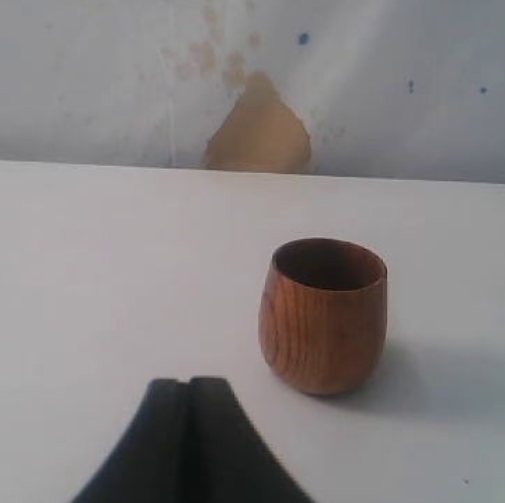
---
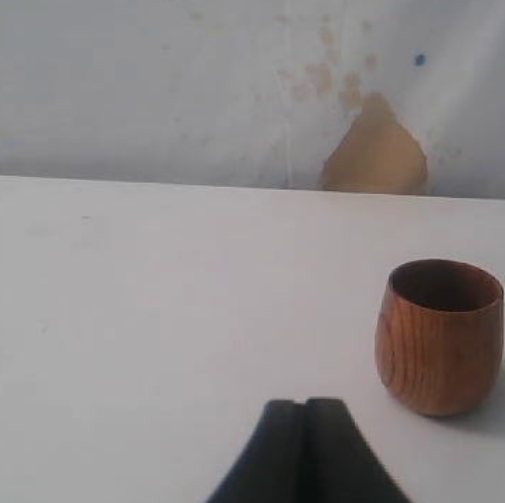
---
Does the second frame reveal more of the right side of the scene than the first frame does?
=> No.
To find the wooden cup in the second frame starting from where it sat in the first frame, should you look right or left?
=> Right.
